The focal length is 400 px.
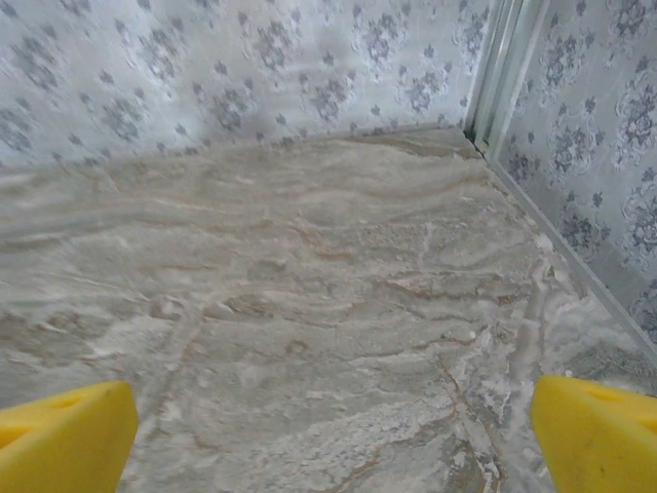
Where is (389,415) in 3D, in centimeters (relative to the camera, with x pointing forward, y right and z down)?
(24.2, 3.6, 10.3)

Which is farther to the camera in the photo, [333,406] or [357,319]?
[357,319]

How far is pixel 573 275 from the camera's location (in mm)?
303

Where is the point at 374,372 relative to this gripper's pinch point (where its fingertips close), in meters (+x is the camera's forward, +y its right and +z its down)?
(0.168, 0.028, 0.047)

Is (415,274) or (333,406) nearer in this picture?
(333,406)

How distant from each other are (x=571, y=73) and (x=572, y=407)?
41.2 cm

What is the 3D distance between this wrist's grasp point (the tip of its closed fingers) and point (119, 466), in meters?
0.050

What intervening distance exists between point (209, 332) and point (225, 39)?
0.858 ft

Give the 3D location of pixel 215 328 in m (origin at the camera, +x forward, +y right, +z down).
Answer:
(0.287, -0.083, 0.059)

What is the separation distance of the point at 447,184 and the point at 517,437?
228 millimetres

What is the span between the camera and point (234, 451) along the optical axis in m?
0.228

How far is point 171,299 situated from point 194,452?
0.387 feet

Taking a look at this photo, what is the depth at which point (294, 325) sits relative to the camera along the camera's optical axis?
0.288 meters

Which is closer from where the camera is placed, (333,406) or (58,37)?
(333,406)

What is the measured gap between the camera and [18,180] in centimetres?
40.7

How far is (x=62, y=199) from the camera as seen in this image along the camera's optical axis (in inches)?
15.27

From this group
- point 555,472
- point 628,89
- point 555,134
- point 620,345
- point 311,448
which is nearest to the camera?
point 555,472

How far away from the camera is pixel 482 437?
23.2cm

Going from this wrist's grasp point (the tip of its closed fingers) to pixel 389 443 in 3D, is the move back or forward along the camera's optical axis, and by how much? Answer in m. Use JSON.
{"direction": "forward", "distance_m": 0.137}

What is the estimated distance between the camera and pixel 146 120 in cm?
39.7

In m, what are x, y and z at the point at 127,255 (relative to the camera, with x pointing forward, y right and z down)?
(0.339, -0.172, 0.008)

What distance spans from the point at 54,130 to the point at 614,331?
0.506 metres

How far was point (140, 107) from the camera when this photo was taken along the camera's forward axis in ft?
1.271

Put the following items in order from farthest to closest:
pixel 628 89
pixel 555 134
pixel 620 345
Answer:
pixel 555 134
pixel 628 89
pixel 620 345

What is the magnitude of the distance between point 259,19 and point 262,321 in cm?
26.7

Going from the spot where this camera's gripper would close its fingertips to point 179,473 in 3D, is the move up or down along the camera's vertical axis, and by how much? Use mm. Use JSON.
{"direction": "down", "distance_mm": 91}

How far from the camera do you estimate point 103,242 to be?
1.144ft
